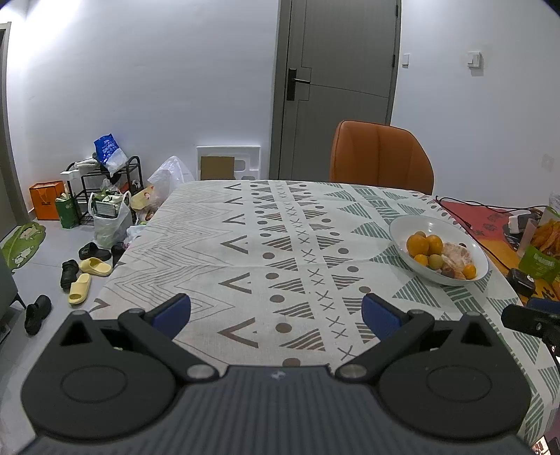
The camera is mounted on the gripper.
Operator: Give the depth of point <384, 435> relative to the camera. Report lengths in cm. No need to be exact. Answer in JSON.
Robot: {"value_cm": 4}
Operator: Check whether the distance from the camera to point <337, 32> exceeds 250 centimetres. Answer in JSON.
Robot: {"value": false}
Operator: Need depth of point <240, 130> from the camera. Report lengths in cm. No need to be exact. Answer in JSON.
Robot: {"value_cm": 171}
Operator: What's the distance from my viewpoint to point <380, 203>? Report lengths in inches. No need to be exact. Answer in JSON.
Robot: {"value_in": 23}
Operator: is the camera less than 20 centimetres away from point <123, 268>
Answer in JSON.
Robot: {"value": false}
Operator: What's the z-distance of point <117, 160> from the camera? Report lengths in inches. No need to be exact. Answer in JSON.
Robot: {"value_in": 61}
